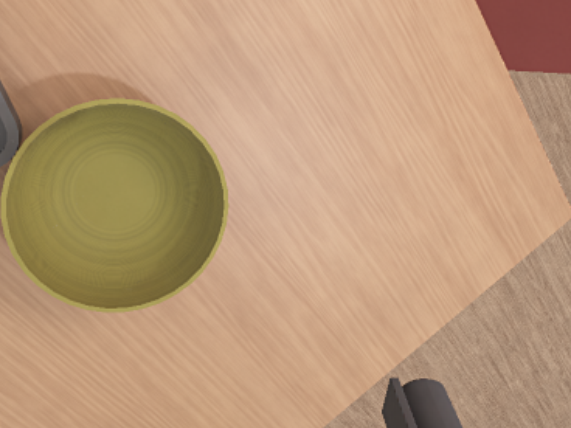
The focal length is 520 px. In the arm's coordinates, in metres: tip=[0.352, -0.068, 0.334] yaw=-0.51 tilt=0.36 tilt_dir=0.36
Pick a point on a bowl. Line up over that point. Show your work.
Bowl: pixel (114, 205)
Where the gripper would land: (123, 185)
Gap right in the image ≈ -0.007 m
Gap up in the image ≈ -0.014 m
Image right, in the arm's axes = (cos(yaw), sin(yaw)) = (cos(-0.51), sin(-0.51)) = (0.873, -0.488)
Image up, in the arm's axes = (-sin(yaw), cos(yaw)) = (0.488, 0.873)
Move = gap right × image right + gap up × image up = -0.007 × (0.873, -0.488) + (-0.014) × (0.488, 0.873) = (-0.013, -0.009) m
Target = tip + move = (0.352, -0.068) + (-0.013, -0.009) = (0.339, -0.077) m
Distance to move = √((-0.013)² + (-0.009)²) = 0.016 m
Lined up to begin with (within 0.02 m)? 0.016 < 0.02, so yes
